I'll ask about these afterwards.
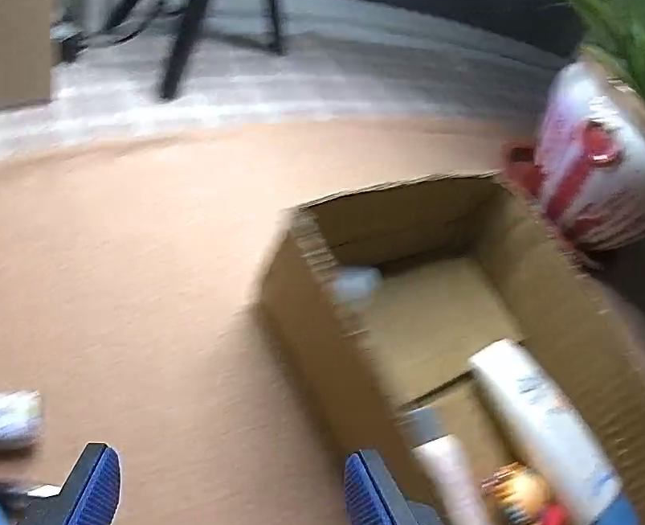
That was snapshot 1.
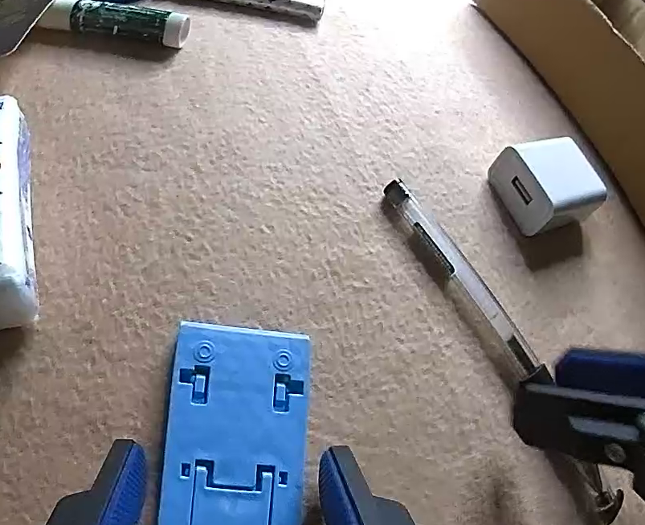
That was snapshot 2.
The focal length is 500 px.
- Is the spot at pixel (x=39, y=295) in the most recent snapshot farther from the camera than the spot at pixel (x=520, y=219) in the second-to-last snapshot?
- Nope.
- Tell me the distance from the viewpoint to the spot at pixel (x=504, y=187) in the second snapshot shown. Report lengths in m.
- 0.202 m.
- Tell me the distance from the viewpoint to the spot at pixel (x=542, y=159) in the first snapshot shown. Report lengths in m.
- 0.401 m.
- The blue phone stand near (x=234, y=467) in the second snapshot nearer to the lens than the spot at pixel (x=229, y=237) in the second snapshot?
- Yep.
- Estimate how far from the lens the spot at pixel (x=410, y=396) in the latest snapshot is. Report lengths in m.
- 0.148 m.
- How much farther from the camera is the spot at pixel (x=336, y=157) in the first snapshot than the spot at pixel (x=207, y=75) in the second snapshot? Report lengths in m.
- 0.162 m.
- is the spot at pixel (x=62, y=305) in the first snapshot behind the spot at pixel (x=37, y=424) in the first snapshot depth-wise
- Yep.
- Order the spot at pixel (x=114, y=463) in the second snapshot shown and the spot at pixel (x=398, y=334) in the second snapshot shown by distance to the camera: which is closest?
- The spot at pixel (x=114, y=463) in the second snapshot shown.
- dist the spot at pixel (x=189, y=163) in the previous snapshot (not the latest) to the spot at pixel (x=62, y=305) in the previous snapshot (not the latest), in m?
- 0.127 m.
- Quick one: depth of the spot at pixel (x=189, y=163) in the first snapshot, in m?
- 0.297 m.
